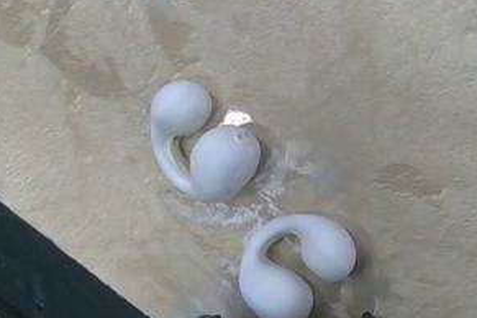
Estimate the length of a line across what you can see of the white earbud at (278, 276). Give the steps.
Real size: about 2.8 cm
Endpoints: (249, 307), (332, 221)
Size in the image = sqrt((332 - 249)^2 + (307 - 221)^2) = 120 px
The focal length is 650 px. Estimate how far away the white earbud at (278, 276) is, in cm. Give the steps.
Distance = focal length * real size / size in the image = 650 * 2.8 / 120 = 15.2 cm
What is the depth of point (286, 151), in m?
0.15
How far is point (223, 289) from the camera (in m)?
0.16
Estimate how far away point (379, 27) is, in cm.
13.7
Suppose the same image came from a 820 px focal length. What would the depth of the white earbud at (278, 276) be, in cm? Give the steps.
Distance = focal length * real size / size in the image = 820 * 2.8 / 120 = 19.1 cm
